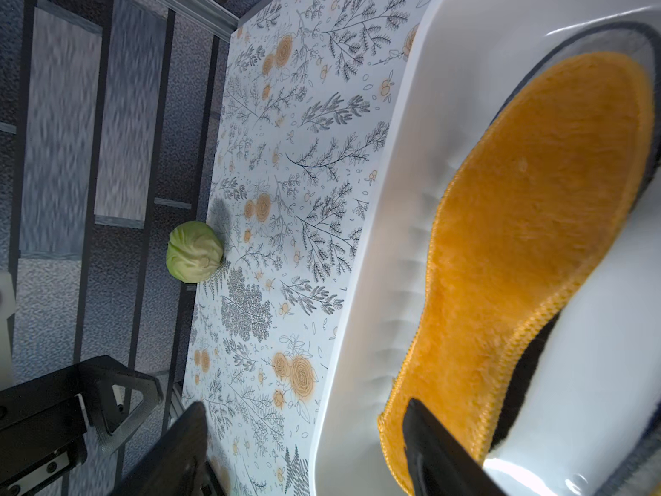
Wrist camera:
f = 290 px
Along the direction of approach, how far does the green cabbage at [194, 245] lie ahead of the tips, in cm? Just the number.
34.8
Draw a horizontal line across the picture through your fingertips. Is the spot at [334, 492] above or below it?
below
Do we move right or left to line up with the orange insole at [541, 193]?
right
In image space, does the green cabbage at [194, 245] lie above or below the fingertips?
above
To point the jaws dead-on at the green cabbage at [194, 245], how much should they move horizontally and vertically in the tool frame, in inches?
6.8 to the left; 4.1 down
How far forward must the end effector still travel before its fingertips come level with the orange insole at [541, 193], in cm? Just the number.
7.9
